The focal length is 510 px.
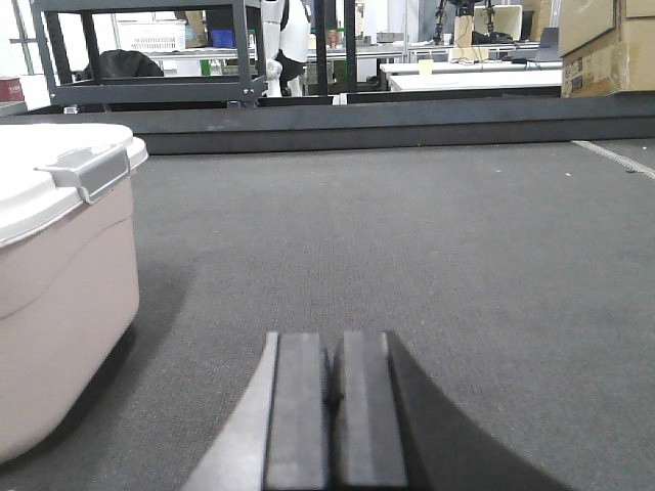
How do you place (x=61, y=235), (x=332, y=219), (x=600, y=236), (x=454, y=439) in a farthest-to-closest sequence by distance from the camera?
(x=332, y=219), (x=600, y=236), (x=61, y=235), (x=454, y=439)

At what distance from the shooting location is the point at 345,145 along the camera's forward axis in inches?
37.48

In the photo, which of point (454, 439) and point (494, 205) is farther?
point (494, 205)

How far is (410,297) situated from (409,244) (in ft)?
0.367

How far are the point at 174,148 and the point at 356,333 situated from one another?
901 millimetres

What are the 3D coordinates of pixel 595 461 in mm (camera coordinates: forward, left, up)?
(272, -143, -123)

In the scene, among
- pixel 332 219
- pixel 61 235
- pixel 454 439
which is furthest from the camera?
pixel 332 219

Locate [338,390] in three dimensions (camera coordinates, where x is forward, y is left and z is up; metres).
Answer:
(0.093, -0.002, -0.029)

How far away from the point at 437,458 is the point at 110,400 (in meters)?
0.321

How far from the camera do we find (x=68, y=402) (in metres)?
0.307

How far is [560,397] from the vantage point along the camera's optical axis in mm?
319

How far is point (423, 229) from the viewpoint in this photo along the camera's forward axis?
0.578 metres

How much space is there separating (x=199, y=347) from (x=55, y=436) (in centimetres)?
10.9

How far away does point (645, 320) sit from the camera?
0.392 metres

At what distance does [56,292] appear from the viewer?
28.0cm

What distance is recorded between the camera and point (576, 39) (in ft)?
3.406

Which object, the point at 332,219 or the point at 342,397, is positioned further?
the point at 332,219

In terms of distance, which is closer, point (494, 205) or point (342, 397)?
point (342, 397)

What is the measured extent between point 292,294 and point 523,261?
0.226 m

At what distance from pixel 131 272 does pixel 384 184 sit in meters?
0.429

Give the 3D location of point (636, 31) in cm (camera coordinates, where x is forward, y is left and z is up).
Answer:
(86.2, -52.2, 33.5)

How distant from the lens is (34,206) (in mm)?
243

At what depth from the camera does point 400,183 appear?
74.1 centimetres
